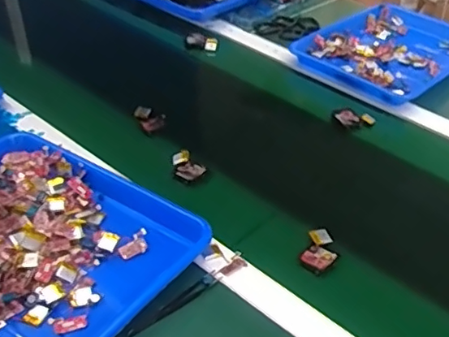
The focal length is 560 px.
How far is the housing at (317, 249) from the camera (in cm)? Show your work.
Endpoints: (319, 228), (319, 274)
Physical span ~ 5.4 cm
Apparent span = 274 - 228 = 46 px
Depth = focal length * physical span / apparent span = 560 * 5.4 / 46 = 65.7 cm
